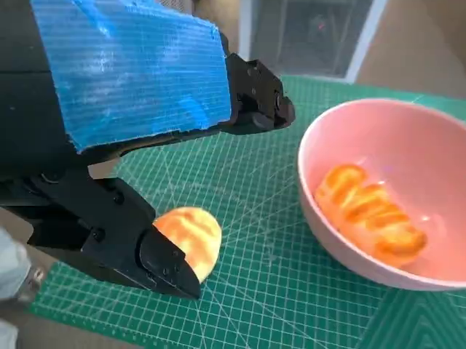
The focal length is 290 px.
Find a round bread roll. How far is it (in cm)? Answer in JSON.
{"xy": [191, 228], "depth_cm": 26.3}
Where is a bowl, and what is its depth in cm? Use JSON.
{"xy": [410, 145], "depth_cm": 30.2}
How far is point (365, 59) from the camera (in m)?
1.763
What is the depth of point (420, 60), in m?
1.754
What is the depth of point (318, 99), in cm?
44.3
